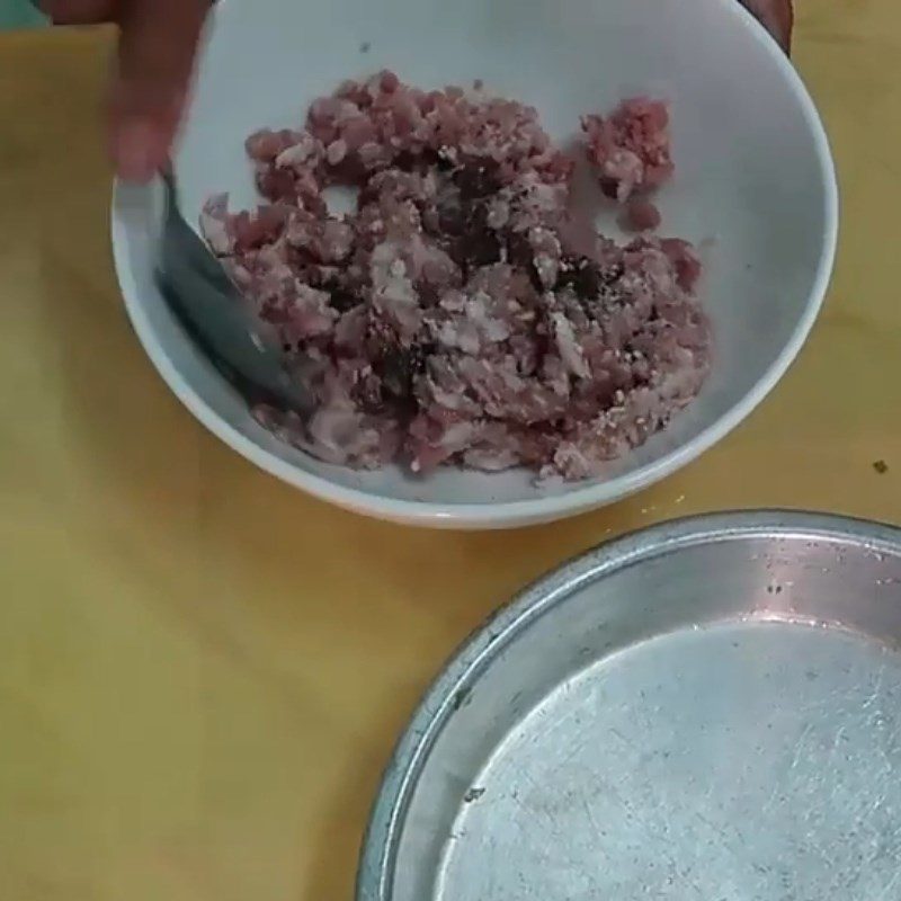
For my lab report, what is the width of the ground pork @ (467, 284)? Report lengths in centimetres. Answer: 10.7
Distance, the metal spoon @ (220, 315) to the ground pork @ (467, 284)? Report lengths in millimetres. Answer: 70
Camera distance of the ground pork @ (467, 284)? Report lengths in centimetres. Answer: 63.3
